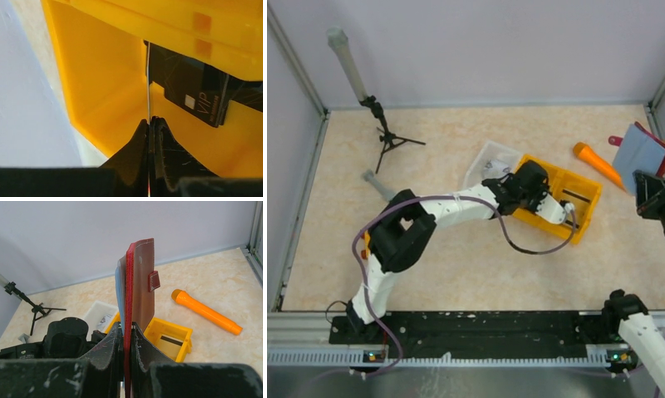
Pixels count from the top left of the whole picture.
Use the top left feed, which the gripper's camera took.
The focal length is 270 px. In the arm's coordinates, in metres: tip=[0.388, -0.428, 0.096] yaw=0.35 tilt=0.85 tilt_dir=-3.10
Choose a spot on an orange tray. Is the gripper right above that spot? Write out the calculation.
Orange tray: pixel (98, 78)
Where the gripper would land: (219, 83)
Gap right in the image ≈ -0.079 m
Gap up in the image ≈ -0.014 m
Image right, in the arm's axes = (cos(yaw), sin(yaw)) = (cos(0.35), sin(0.35)) = (0.939, 0.343)
Image up, in the arm's axes = (-sin(yaw), cos(yaw)) = (-0.343, 0.939)
Move = gap right * image right + gap up * image up = -0.079 * (0.939, 0.343) + (-0.014) * (-0.343, 0.939) = (-0.069, -0.040) m
Goal = tip + move = (0.388, -0.428) + (-0.069, -0.040) = (0.319, -0.468) m
Length of the move = sqrt((-0.069)^2 + (-0.040)^2) = 0.080 m
Lined up (within 0.02 m)? 0.080 >= 0.02, so no
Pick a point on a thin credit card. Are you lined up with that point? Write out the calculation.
Thin credit card: pixel (148, 81)
Where the gripper would land: (219, 83)
Gap right in the image ≈ -0.071 m
Gap up in the image ≈ -0.034 m
Image right, in the arm's axes = (cos(yaw), sin(yaw)) = (cos(0.35), sin(0.35)) = (0.939, 0.343)
Image up, in the arm's axes = (-sin(yaw), cos(yaw)) = (-0.343, 0.939)
Move = gap right * image right + gap up * image up = -0.071 * (0.939, 0.343) + (-0.034) * (-0.343, 0.939) = (-0.055, -0.056) m
Goal = tip + move = (0.388, -0.428) + (-0.055, -0.056) = (0.333, -0.484) m
Length of the move = sqrt((-0.055)^2 + (-0.056)^2) = 0.078 m
Lined up (within 0.02 m)? 0.078 >= 0.02, so no
